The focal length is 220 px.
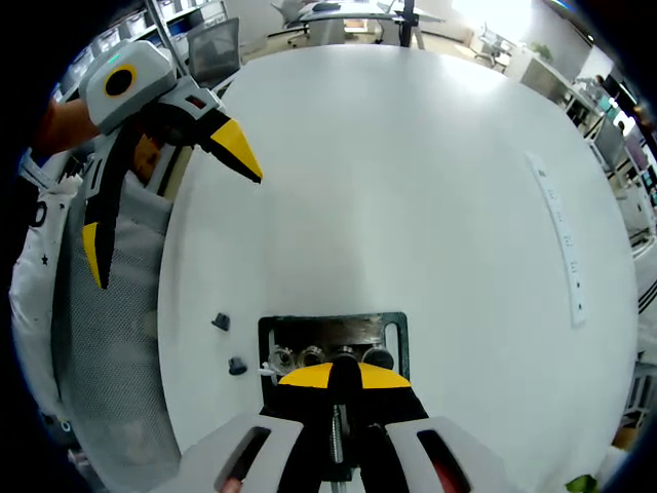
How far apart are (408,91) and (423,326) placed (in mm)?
375

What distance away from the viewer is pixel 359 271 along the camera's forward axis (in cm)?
20.3

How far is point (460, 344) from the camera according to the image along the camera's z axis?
0.585ft

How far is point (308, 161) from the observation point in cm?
24.2

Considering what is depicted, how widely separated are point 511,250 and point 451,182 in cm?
11.2

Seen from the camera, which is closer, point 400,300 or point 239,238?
point 400,300

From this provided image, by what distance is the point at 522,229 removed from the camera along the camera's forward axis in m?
0.207

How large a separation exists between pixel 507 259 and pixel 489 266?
33 millimetres

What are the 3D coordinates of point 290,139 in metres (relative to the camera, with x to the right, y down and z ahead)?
(-0.066, -0.165, 0.256)

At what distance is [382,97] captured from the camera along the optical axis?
279 millimetres

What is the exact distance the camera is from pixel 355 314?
0.615 feet

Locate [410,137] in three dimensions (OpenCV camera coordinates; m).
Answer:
(0.097, -0.168, 0.249)

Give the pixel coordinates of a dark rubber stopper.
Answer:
[343,367]

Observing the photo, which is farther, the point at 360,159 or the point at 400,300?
the point at 360,159

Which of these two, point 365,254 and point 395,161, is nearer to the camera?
point 365,254

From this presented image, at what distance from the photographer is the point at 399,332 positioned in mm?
182

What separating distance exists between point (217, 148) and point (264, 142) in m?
0.175

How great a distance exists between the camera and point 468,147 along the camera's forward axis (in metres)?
0.245
